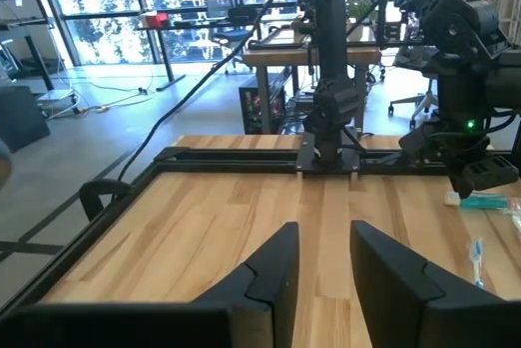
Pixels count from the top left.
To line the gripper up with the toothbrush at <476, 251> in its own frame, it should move 23.7cm right and 20.1cm down.
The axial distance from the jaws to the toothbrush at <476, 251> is 28.5cm.
